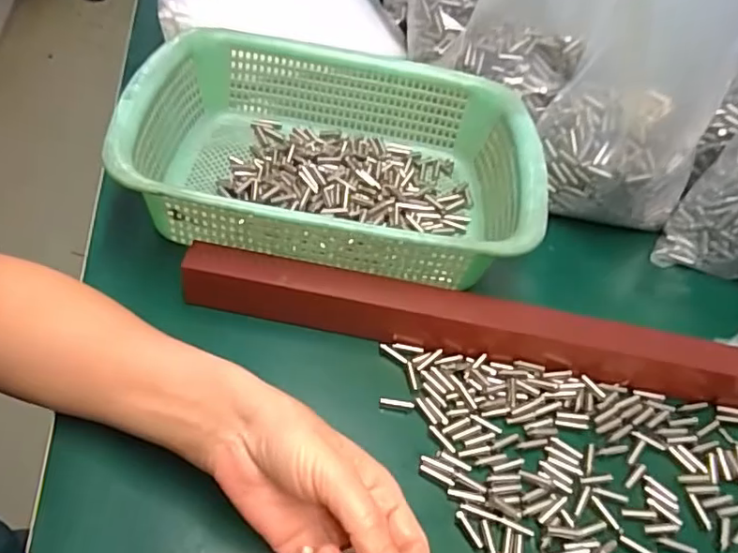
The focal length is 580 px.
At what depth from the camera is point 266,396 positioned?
281mm

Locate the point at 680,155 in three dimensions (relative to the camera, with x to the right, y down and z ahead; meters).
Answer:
(0.235, -0.091, 0.458)

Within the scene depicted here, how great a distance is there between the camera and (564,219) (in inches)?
20.26

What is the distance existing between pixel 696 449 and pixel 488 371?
137 millimetres

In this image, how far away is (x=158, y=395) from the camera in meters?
0.29

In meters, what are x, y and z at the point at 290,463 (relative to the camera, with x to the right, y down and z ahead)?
(-0.036, 0.085, 0.257)

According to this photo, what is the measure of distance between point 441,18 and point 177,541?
54.9 cm

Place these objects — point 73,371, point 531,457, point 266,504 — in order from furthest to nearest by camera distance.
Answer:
point 531,457 > point 73,371 > point 266,504

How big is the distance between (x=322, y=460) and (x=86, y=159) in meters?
2.02

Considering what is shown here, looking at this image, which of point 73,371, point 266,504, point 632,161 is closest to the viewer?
point 266,504

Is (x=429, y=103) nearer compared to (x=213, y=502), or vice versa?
(x=213, y=502)

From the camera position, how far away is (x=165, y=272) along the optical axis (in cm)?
43.8

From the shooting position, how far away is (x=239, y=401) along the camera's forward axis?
0.28 metres

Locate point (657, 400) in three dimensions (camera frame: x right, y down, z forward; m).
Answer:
(0.192, 0.084, 0.394)

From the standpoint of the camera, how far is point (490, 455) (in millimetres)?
348

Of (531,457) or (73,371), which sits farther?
(531,457)

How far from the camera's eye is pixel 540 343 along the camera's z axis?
0.40 m

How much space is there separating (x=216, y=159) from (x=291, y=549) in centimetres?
32.8

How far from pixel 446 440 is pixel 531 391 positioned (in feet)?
0.23

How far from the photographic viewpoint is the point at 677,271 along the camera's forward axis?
49.8 cm

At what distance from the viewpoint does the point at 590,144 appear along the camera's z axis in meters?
0.47

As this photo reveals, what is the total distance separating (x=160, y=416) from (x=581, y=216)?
0.38 meters

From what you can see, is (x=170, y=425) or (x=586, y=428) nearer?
(x=170, y=425)
